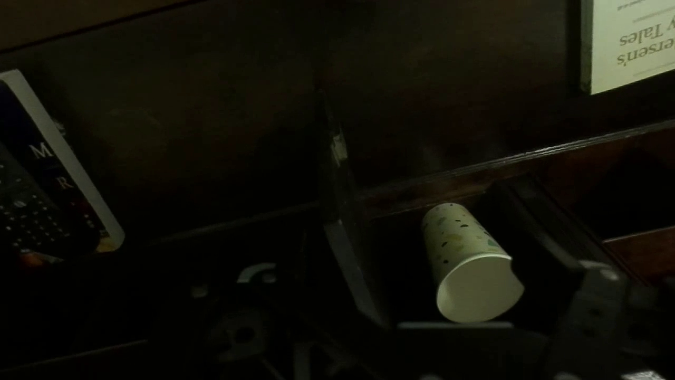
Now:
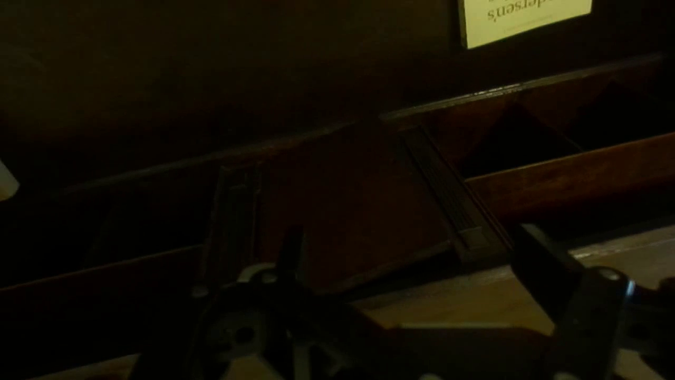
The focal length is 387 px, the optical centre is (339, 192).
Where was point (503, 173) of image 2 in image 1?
[649, 235]
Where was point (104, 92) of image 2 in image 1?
[212, 147]
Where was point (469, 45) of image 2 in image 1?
[593, 91]
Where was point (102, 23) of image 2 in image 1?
[218, 82]
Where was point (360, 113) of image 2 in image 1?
[464, 161]
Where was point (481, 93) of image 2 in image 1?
[596, 138]
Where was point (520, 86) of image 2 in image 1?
[642, 130]
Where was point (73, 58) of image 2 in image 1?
[187, 116]
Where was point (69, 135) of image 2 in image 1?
[175, 188]
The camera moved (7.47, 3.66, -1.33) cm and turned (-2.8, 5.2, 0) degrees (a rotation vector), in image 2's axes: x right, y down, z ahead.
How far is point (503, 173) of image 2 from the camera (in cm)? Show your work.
Same point in image 1: (649, 235)
Lens distortion: small
With the camera's turn undone = (649, 235) rotated by (2.8, -5.2, 0) degrees = (594, 214)
Parallax in x = 594 - 503 = 91 px
Pixels from centre = 594 - 339 = 255 px
Depth = (focal length · move right - pixels from centre · move ahead) / parallax = (387 · 7.47 - 255 · (-1.33)) / 91 = (2890.89 - (-339.15)) / 91 = 3230.04 / 91 = 35.5 cm
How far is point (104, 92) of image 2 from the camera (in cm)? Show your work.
Same point in image 1: (212, 147)
Lens distortion: small
With the camera's turn undone = (212, 147) rotated by (2.8, -5.2, 0) degrees = (171, 126)
Parallax in x = 171 - 104 = 67 px
Pixels from centre = 171 - 339 = -168 px
Depth = (focal length · move right - pixels from centre · move ahead) / parallax = (387 · 7.47 - (-168) · (-1.33)) / 67 = (2890.89 - 223.44) / 67 = 2667.45 / 67 = 39.8 cm
